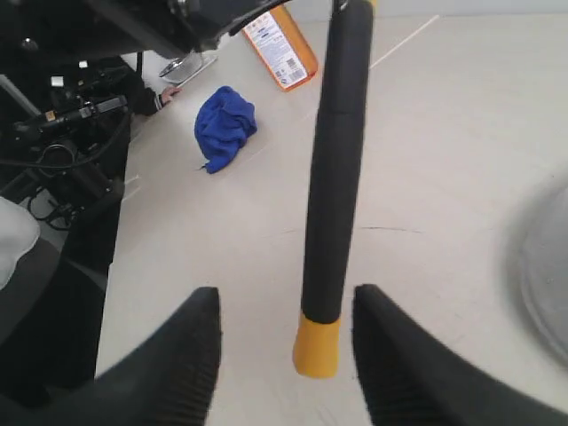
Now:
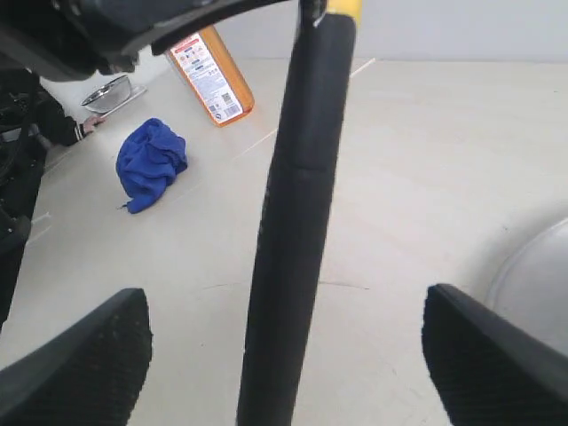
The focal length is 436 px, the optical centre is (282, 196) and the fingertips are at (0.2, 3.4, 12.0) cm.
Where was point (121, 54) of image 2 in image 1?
[211, 40]
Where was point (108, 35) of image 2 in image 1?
[204, 28]
